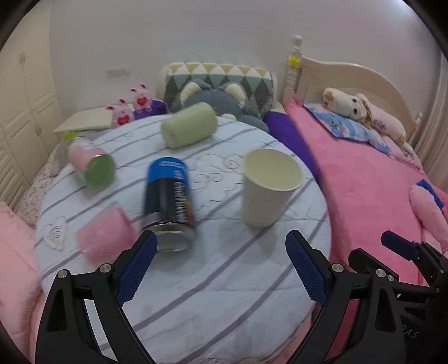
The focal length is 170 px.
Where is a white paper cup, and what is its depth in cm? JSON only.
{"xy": [273, 176], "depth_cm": 18.4}
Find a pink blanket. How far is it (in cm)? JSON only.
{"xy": [364, 186], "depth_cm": 51.4}
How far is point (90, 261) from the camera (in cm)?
13.2
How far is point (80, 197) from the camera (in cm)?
22.9
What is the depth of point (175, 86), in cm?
89.3
